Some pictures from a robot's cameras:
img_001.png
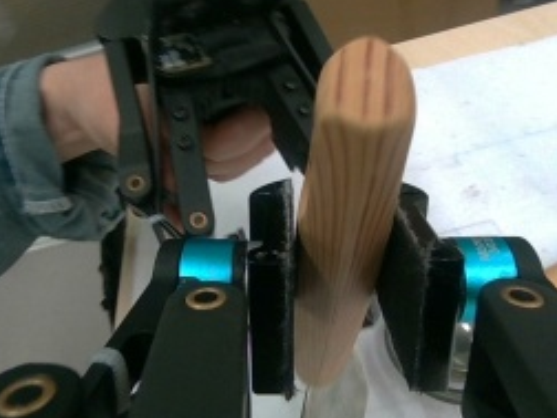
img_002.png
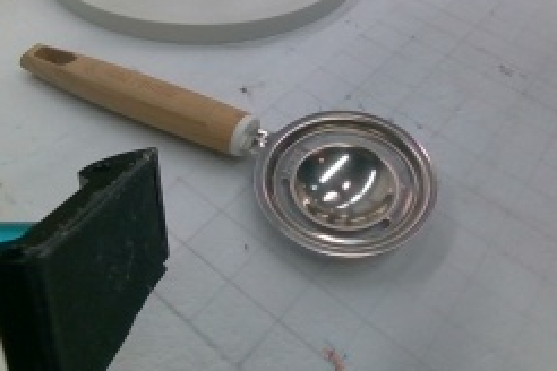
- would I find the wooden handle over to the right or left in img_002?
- Left.
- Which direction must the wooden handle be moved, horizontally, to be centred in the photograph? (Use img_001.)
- Left.
